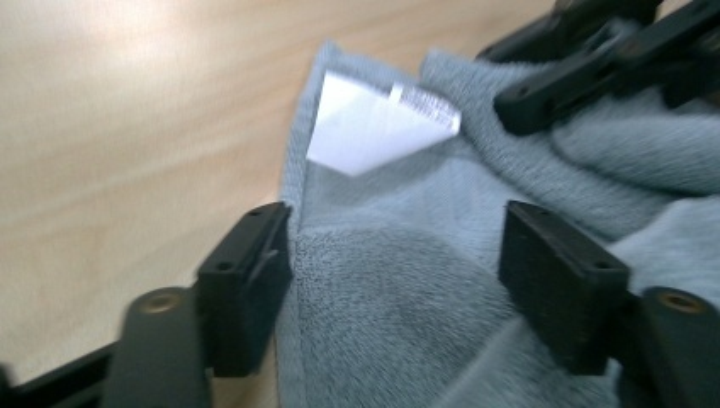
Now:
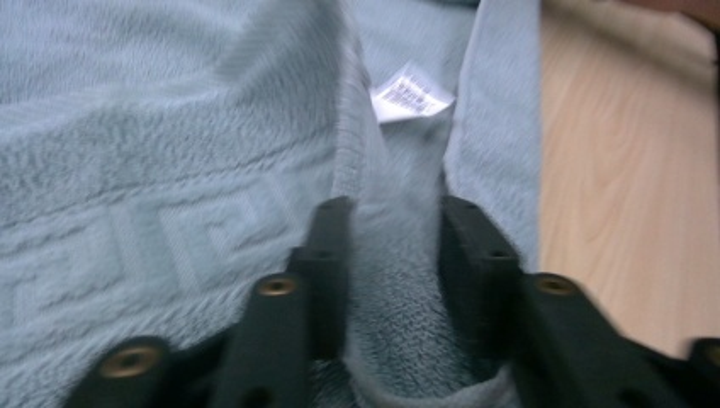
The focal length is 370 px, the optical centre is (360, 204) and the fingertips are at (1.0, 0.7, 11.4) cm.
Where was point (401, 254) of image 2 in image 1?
[643, 275]
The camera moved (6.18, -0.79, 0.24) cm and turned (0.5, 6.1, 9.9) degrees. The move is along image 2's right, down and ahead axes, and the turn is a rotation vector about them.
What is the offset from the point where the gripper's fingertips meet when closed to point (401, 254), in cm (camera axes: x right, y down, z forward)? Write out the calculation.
In image 1: (643, 275)
Lens distortion: small
Corrected for the turn = (643, 275) rotated by (-0.5, -6.1, -9.9) degrees = (593, 230)
Shift in x = 593 - 401 = 192 px
Pixels from centre = 593 - 360 = 233 px
Depth = (focal length * move right - pixels from centre * move ahead) / shift = (370 * 6.18 - 233 * 0.24) / 192 = (2286.6 - 55.92) / 192 = 2230.68 / 192 = 11.6 cm
Right of the camera = (x - centre x) * depth / focal length = (401 - 360) * 11.6 / 370 = 1.3 cm
Down from the camera = (y - centre y) * depth / focal length = (254 - 204) * 11.6 / 370 = 1.6 cm
Offset = (right, down, depth) - fingertips = (1.3, 1.6, 11.6) - (1.0, 0.7, 11.4) = (0.3, 0.9, 0.2) cm
Would the fingertips close on that exact spot? yes
